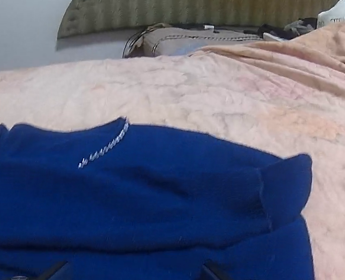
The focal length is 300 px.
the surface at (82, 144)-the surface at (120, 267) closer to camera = the surface at (120, 267)
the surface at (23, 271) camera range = 158 mm
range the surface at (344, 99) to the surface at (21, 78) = 607 mm
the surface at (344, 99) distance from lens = 418 mm
